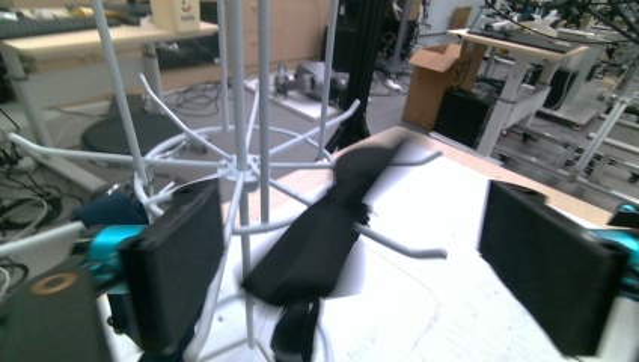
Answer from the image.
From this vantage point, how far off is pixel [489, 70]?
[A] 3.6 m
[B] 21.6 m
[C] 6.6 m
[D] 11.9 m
A
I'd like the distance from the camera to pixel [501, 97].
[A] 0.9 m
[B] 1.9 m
B
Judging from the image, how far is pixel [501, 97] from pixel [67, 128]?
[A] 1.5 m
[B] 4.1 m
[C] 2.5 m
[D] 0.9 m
C
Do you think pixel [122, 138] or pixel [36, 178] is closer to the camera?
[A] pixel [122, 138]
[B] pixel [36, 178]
A
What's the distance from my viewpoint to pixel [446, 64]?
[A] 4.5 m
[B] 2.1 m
B
